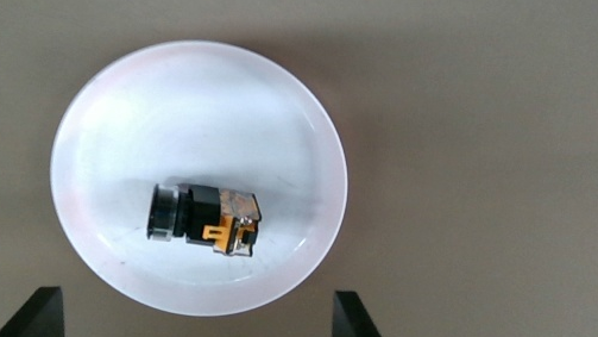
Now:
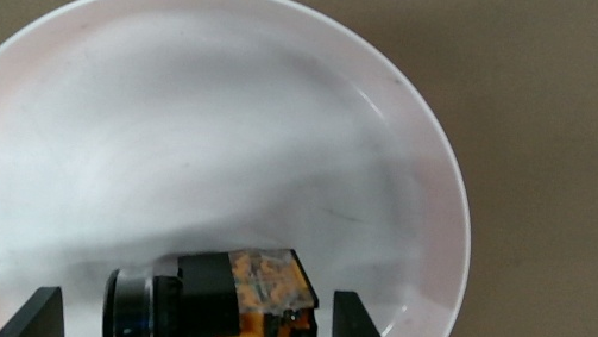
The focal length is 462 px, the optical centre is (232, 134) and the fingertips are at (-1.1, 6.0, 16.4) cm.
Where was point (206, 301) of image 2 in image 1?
[204, 206]
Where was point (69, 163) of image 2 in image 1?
[141, 121]
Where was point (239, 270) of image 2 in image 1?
[223, 197]
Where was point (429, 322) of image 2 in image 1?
[318, 247]
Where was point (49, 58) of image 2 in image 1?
[146, 64]
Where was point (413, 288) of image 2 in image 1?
[313, 229]
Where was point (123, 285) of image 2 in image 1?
[162, 191]
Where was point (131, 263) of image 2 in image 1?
[161, 184]
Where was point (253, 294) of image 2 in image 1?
[229, 208]
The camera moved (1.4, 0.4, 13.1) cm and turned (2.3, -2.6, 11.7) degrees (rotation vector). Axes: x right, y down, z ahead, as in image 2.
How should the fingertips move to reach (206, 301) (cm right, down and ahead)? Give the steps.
Same point in image 1: (204, 206)
Lens distortion: small
Corrected for the turn = (204, 206) rotated by (-2.3, 2.6, -11.7) degrees = (242, 227)
Parallax in y = 227 − 301 = -74 px
Pixels from centre = 227 − 134 = 93 px
Depth = (focal length × move down − pixels from centre × move ahead) ÷ parallax = (462 × 0.4 − 93 × 13.1) ÷ (-74) = (184.8 − 1218.3) ÷ (-74) = -1033.5 ÷ (-74) = 14.0 cm
Right of the camera = (x − centre x) × depth ÷ focal length = (206 − 232) × 14.0 ÷ 462 = -0.8 cm
Down from the camera = (y − centre y) × depth ÷ focal length = (301 − 134) × 14.0 ÷ 462 = 5.1 cm
From the fingertips = (right, down, depth) − fingertips = (-0.8, 5.1, 14.0) − (-1.1, 6.0, 16.4) = (0.3, -0.9, -2.4) cm
Is that point where the fingertips would close? maybe
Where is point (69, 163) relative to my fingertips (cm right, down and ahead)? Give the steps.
Same point in image 1: (141, 121)
Lens distortion: small
Corrected for the turn = (141, 121) rotated by (-2.3, 2.6, -11.7) degrees = (164, 156)
Parallax in x = 164 − 69 = 95 px
Pixels from centre = 164 − 232 = -68 px
Depth = (focal length × move right − pixels from centre × move ahead) ÷ parallax = (462 × 1.4 − (-68) × 13.1) ÷ 95 = (646.8 − (-890.8)) ÷ 95 = 1537.6 ÷ 95 = 16.2 cm
Right of the camera = (x − centre x) × depth ÷ focal length = (69 − 232) × 16.2 ÷ 462 = -5.7 cm
Down from the camera = (y − centre y) × depth ÷ focal length = (163 − 134) × 16.2 ÷ 462 = 1.0 cm
From the fingertips = (right, down, depth) − fingertips = (-5.7, 1.0, 16.2) − (-1.1, 6.0, 16.4) = (-4.6, -5.0, -0.2) cm
Is that point where the fingertips would close? no
